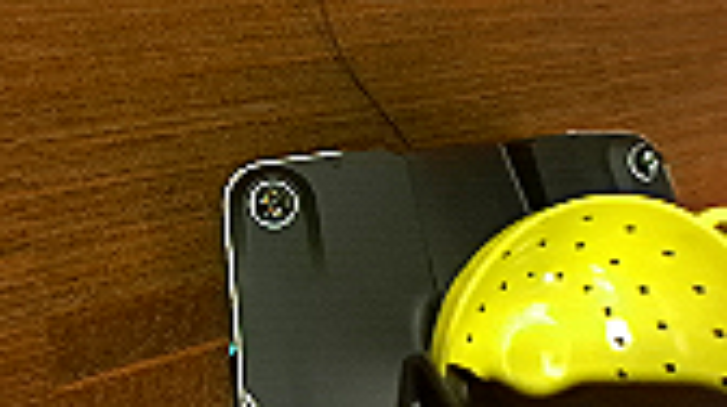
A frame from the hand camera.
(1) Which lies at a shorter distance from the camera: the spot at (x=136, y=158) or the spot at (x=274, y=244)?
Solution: The spot at (x=274, y=244).
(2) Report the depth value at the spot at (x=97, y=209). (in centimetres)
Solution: 67.5 centimetres.
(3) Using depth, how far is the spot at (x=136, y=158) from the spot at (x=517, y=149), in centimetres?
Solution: 64.6 centimetres.
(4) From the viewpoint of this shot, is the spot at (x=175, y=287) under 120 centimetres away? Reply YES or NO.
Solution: YES.
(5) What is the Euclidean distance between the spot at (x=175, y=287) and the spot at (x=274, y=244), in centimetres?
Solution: 34.7 centimetres.
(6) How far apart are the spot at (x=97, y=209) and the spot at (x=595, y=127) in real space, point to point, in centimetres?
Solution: 106.3 centimetres.
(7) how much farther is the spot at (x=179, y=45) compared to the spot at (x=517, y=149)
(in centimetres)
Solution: 15.8 centimetres.
